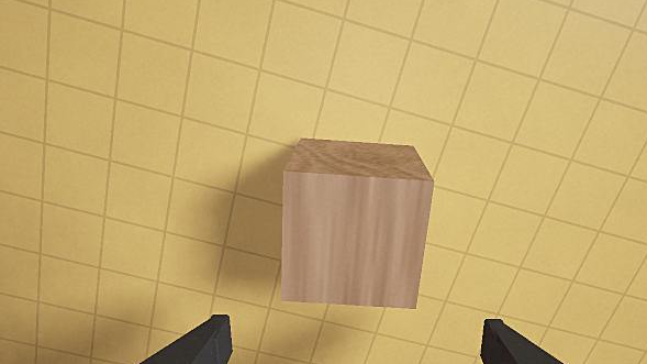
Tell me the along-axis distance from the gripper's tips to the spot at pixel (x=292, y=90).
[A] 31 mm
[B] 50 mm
[B] 50 mm
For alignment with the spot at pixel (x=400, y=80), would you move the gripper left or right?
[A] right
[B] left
[A] right
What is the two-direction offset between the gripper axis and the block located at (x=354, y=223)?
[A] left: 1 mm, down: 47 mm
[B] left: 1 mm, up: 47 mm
[B] left: 1 mm, up: 47 mm
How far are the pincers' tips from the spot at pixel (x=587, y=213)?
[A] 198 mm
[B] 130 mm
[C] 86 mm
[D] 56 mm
[B] 130 mm
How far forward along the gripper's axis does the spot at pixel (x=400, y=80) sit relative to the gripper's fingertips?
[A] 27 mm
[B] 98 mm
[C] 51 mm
[C] 51 mm
